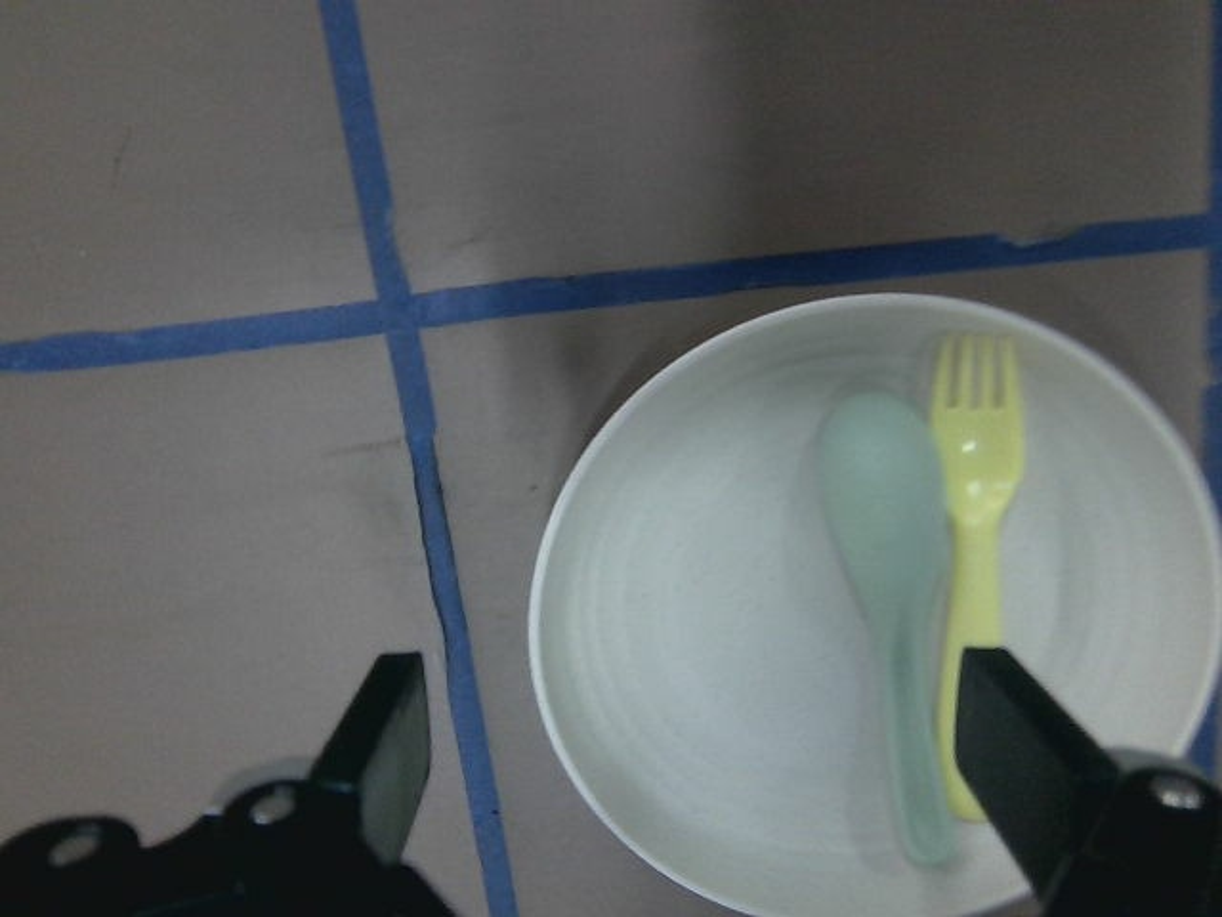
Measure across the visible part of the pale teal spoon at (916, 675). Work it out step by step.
Actual size: about 15.0 cm
Edge pixels: (865, 394), (949, 857)
Apparent size = sqrt((949 - 865)^2 + (857 - 394)^2) = 471 px
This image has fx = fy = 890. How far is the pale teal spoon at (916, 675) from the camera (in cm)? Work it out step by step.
Distance = focal length * actual size / apparent size = 890 * 15.0 / 471 = 28.3 cm
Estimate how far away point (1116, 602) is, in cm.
28.1
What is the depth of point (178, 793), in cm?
29.5
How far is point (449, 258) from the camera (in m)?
0.254
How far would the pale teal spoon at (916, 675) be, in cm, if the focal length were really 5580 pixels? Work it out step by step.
Distance = focal length * actual size / apparent size = 5580 * 15.0 / 471 = 177.7 cm
